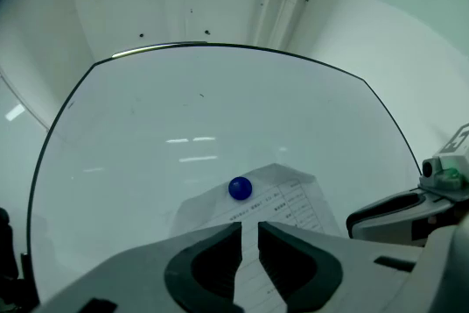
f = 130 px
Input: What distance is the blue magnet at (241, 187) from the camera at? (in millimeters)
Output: About 154 millimeters.
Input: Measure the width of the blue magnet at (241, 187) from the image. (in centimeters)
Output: I'd put it at 3 centimeters.
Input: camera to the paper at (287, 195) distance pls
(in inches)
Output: About 7 inches.
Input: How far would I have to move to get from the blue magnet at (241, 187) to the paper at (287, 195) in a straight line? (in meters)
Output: Around 0.07 meters.
